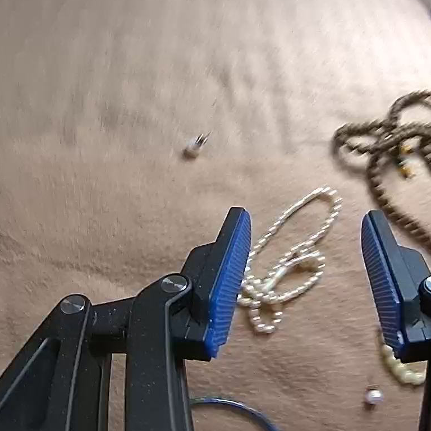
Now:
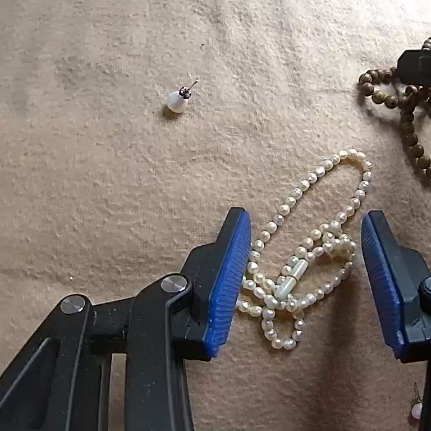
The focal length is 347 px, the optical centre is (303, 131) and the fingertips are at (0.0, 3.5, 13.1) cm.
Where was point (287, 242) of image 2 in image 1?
[272, 254]
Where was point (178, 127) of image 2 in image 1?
[194, 165]
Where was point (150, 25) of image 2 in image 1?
[173, 84]
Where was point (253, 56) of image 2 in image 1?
[253, 113]
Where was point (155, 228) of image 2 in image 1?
[175, 238]
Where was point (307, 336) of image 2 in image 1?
[283, 325]
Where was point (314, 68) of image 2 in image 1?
[300, 124]
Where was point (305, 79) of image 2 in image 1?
[292, 133]
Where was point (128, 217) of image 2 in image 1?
[156, 228]
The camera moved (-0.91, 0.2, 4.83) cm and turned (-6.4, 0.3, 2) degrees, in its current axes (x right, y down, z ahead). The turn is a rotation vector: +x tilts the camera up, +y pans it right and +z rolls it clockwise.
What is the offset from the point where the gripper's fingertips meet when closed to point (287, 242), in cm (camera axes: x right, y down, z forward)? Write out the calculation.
Match in image 1: (272, 254)
Lens distortion: too large to triangulate
Estimated depth ≈ 12.7 cm
Right of the camera = (x - centre x) · depth / focal length = (287 - 303) · 12.7 / 347 = -0.6 cm
Down from the camera = (y - centre y) · depth / focal length = (242 - 131) · 12.7 / 347 = 4.1 cm
From the fingertips = (right, down, depth) - fingertips = (-0.6, 4.1, 12.7) - (0.0, 3.5, 13.1) = (-0.6, 0.6, -0.4) cm
Between the fingers? yes
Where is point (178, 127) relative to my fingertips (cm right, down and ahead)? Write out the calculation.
Match in image 1: (194, 165)
Lens distortion: too large to triangulate
Estimated depth ≈ 13.2 cm
Right of the camera ≈ -5.0 cm
Down from the camera ≈ -0.2 cm
From the fingertips = (right, down, depth) - fingertips = (-5.0, -0.2, 13.2) - (0.0, 3.5, 13.1) = (-5.0, -3.7, 0.1) cm
Between the fingers? no
